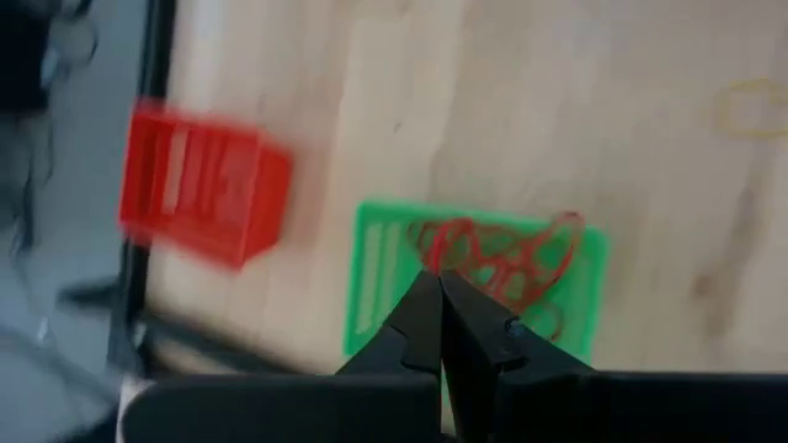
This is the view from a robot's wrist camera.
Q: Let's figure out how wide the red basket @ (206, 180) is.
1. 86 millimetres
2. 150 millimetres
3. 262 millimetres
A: 2.
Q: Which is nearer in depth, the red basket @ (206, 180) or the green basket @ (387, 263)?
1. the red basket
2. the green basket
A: 2.
